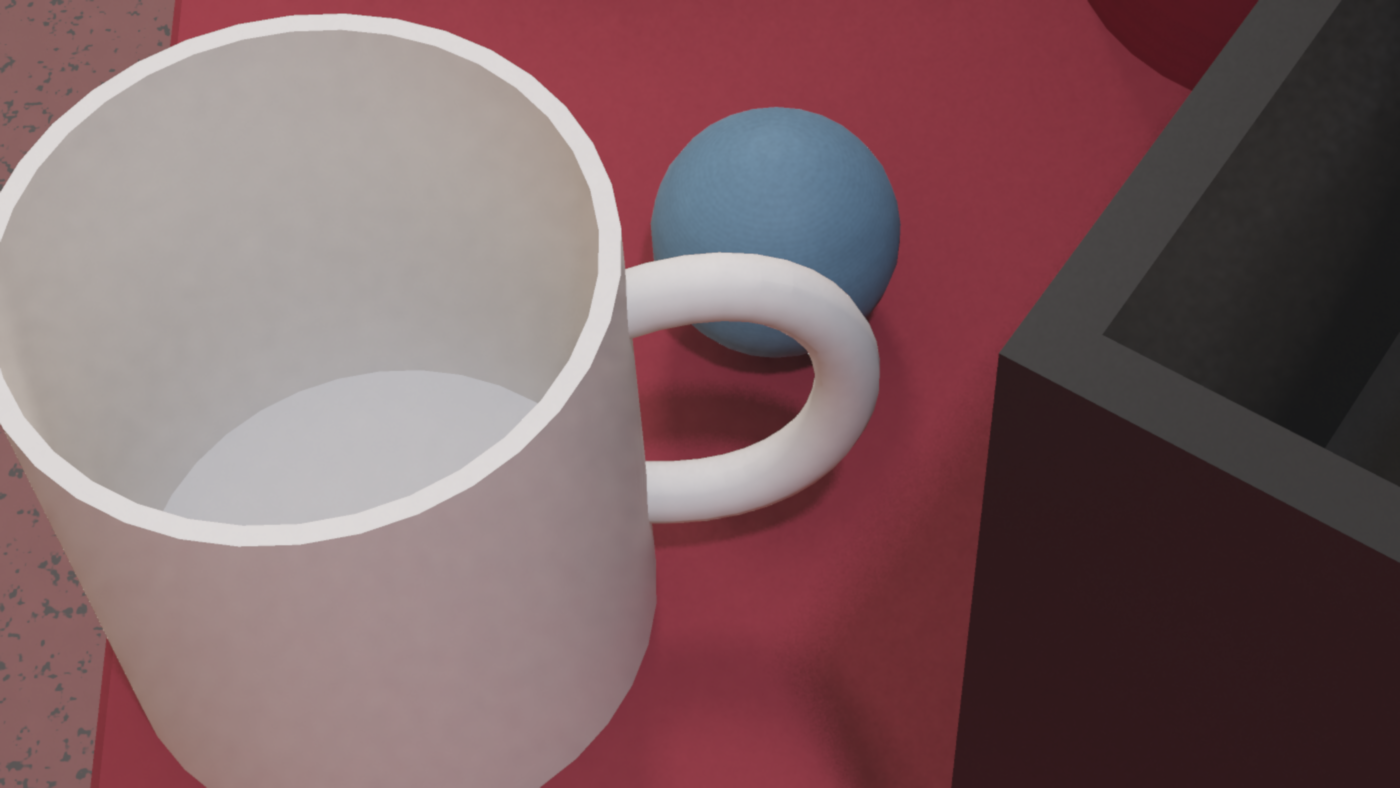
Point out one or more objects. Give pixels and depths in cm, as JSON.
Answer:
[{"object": "ball", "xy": [781, 209], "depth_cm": 41.5}]

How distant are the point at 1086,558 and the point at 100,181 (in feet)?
0.576

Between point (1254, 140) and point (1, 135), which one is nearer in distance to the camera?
point (1254, 140)

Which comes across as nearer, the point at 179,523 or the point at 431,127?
the point at 179,523

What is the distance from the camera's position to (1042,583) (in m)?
0.272

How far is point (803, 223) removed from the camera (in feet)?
1.363

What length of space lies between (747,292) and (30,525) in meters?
1.092

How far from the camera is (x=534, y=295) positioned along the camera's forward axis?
409 mm

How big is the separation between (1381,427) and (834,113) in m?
0.117

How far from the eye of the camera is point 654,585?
418mm

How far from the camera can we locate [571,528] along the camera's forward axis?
356 millimetres

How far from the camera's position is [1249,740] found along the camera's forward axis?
270 mm

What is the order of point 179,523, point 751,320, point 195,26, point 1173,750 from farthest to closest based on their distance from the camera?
point 195,26
point 751,320
point 179,523
point 1173,750

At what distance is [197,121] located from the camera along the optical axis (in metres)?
0.379

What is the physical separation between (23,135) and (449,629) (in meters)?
1.251

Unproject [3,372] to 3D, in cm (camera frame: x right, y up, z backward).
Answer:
(-9.4, 0.3, -34.2)

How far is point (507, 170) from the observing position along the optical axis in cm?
38.3

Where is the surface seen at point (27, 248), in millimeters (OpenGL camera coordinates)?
(-95, 21, -361)
